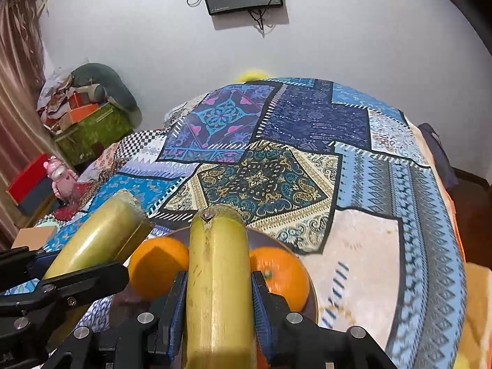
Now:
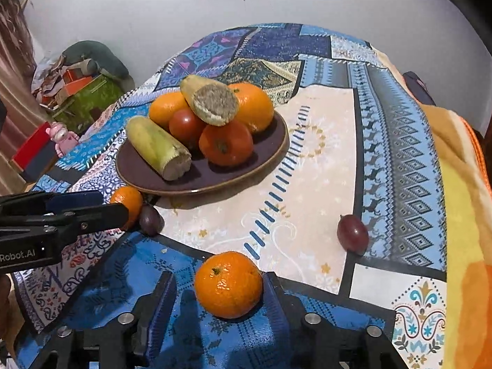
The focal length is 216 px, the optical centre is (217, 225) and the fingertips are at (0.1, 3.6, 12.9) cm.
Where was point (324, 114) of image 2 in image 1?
[364, 287]
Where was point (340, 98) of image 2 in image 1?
[383, 245]
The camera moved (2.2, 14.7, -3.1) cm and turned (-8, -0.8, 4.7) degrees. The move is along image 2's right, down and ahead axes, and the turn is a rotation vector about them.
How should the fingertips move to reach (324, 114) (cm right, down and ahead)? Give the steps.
In image 1: (364, 287)
Lens distortion: too large to triangulate
Estimated depth ~ 19.6 cm
Right of the camera ~ 12.1 cm
Down from the camera ~ -12.5 cm
From the fingertips = (right, down, depth) - fingertips = (12.1, -12.5, 19.6) - (0.1, 3.6, 12.9) = (12.0, -16.1, 6.7) cm
Would closing now pinch that exact spot? no
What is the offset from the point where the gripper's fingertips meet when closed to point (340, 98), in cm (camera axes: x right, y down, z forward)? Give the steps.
In image 1: (383, 245)
Lens distortion: too large to triangulate
Estimated depth ~ 20.4 cm
Right of the camera ~ 15.5 cm
Down from the camera ~ -16.1 cm
From the fingertips = (right, down, depth) - fingertips = (15.5, -16.1, 20.4) - (0.1, 3.6, 12.9) = (15.4, -19.7, 7.5) cm
Would closing now pinch that exact spot? no
